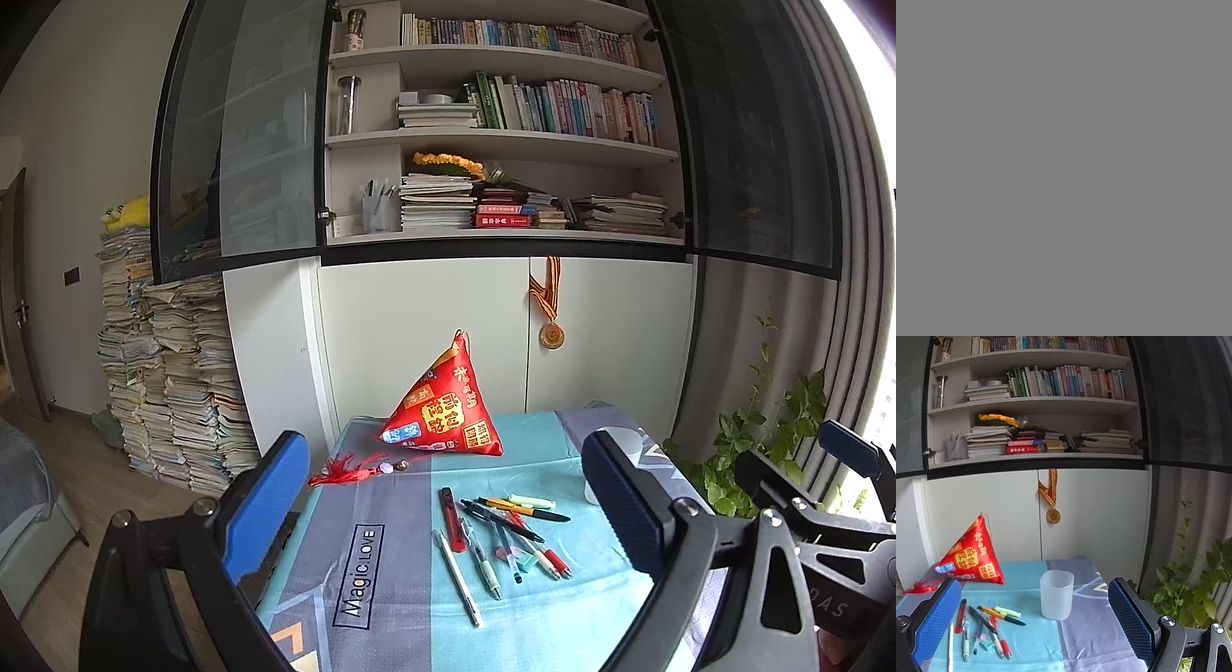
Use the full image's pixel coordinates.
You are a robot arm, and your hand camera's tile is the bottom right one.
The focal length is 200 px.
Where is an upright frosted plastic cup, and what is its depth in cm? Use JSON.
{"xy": [1057, 595], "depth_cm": 38.2}
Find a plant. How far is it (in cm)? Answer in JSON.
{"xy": [1195, 588], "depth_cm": 47.5}
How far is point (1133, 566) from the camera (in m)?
0.933
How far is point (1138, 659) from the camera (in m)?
0.264
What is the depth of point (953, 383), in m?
0.733
